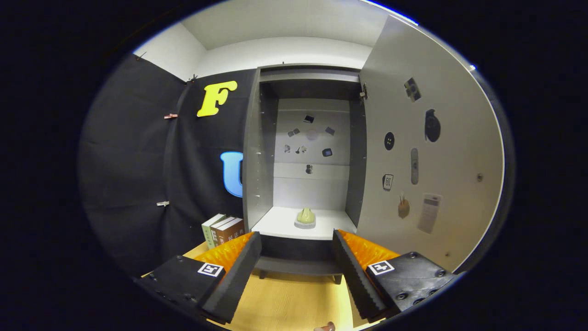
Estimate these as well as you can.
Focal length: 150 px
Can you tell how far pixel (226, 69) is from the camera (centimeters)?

84.7

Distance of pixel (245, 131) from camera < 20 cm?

Nope

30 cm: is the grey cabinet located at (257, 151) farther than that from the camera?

Yep

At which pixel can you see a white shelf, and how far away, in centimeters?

(280, 225), 49.1 cm

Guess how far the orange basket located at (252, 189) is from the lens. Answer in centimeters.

Not in this picture

